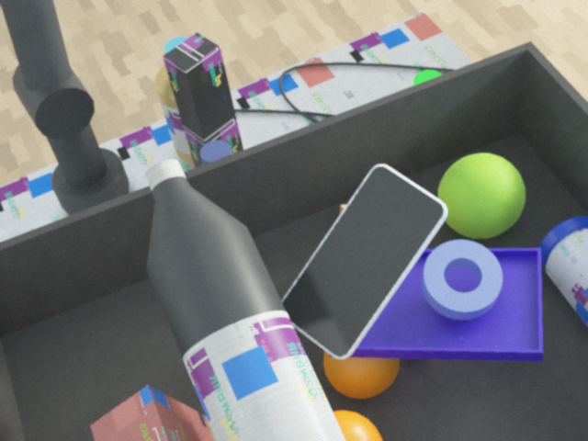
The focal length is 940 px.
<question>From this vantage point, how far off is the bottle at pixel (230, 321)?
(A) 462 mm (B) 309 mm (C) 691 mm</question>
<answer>(C) 691 mm</answer>
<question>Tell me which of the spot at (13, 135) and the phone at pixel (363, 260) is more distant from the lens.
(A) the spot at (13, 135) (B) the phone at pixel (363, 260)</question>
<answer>(A) the spot at (13, 135)</answer>
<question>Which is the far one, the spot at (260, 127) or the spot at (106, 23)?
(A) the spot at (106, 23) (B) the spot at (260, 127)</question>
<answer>(A) the spot at (106, 23)</answer>
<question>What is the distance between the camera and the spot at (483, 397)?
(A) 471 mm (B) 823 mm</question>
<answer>(B) 823 mm</answer>
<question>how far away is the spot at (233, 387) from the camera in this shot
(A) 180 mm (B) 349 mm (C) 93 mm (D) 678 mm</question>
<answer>(D) 678 mm</answer>
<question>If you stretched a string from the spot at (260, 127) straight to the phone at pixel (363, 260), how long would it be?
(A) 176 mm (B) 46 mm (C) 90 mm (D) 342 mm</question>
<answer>(D) 342 mm</answer>
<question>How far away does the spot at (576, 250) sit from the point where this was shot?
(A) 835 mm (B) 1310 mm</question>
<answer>(A) 835 mm</answer>
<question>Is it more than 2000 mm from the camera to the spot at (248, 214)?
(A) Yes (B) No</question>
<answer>(B) No</answer>
